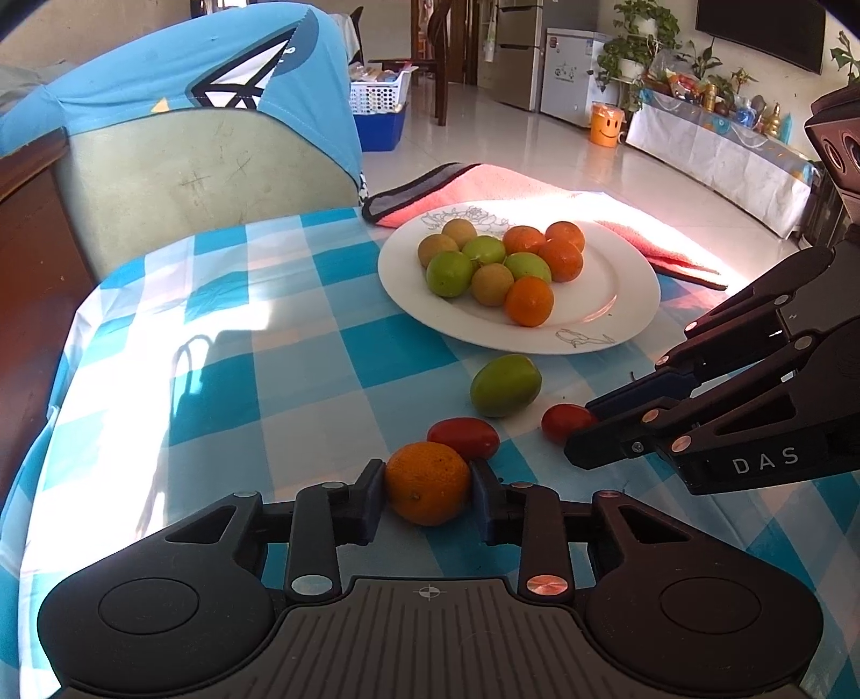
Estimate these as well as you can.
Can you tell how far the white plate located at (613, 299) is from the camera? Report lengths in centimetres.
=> It's roughly 25.2 cm from the lens.
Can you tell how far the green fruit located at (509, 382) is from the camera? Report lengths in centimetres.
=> It's roughly 18.5 cm from the lens.
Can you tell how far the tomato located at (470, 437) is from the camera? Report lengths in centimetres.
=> It's roughly 16.5 cm from the lens.
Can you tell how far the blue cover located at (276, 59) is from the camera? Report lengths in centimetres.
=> It's roughly 26.2 cm from the lens.
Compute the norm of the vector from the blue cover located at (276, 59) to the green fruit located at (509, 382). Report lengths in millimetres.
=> roughly 346 mm
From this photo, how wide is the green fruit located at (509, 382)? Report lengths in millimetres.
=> Something like 35 mm.
